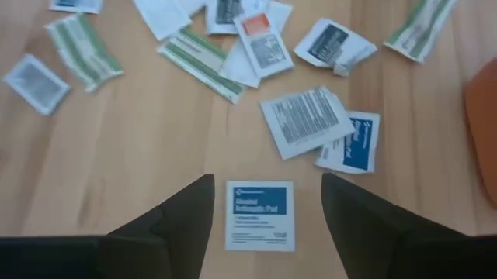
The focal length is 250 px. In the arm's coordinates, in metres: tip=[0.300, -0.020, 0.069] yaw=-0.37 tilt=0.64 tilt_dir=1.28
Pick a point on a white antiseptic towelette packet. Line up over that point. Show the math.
White antiseptic towelette packet: pixel (334, 49)
Going straight down, the gripper lands at: (267, 194)
Offset right in the image ~ 0.059 m
Offset up in the image ~ 0.119 m
Image right, in the arm's axes = (cos(yaw), sin(yaw)) = (cos(-0.37), sin(-0.37)) = (0.932, -0.362)
Image up, in the arm's axes = (-sin(yaw), cos(yaw)) = (0.362, 0.932)
Move = offset right * image right + offset up * image up = 0.059 * (0.932, -0.362) + 0.119 * (0.362, 0.932) = (0.098, 0.090) m
Target = tip + move = (0.300, -0.020) + (0.098, 0.090) = (0.398, 0.070) m
Length of the move = sqrt(0.098**2 + 0.090**2) = 0.133 m
Lined up already (within 0.02 m)? 0.133 >= 0.02, so no
